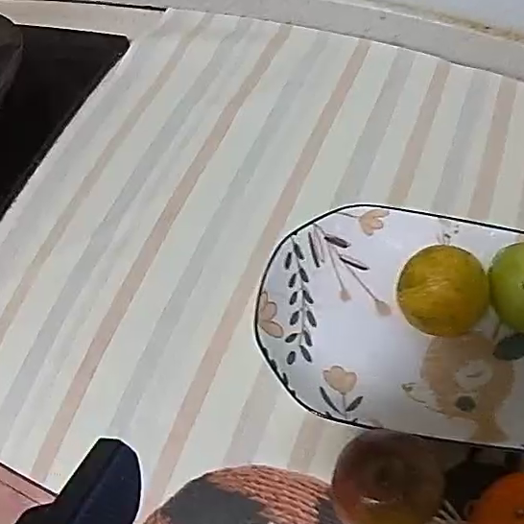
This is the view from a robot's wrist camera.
If the photo is cropped starting at the lower edge, would the brown fruit seen at (x=386, y=485) be removed before the yellow lemon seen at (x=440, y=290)?
Answer: yes
If this photo were printed and then turned round through a half circle, which side would the yellow lemon be on, left or right?
Answer: left
Swinging the camera to the left, is the yellow lemon lost from view later or earlier than the middle of the current shot?
Answer: earlier
Were the photo printed and hung upside down on a wall, which of the yellow lemon or the brown fruit seen at (x=386, y=485) would be seen nearer the ceiling?
Answer: the brown fruit
The floral plate seen at (x=333, y=333) is smaller than the yellow lemon in real life: false or true?
Answer: false
